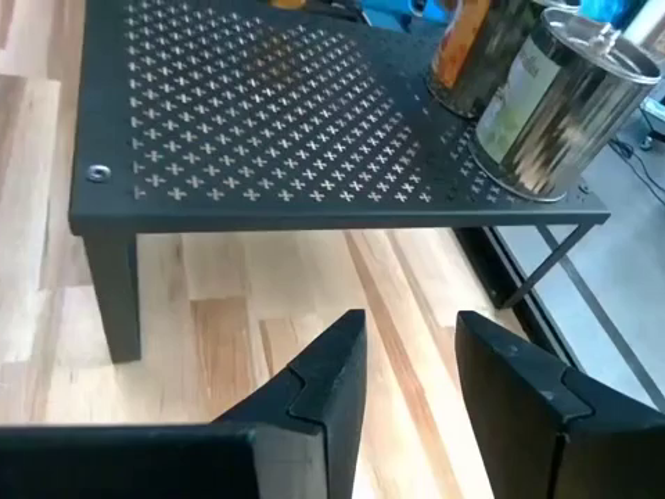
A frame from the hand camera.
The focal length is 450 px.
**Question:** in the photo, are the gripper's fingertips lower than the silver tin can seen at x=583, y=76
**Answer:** Yes.

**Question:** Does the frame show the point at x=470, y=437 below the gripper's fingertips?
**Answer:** Yes.

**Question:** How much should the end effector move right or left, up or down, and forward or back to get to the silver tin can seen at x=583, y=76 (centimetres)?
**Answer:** Right: 9.9cm; up: 5.9cm; forward: 15.5cm.

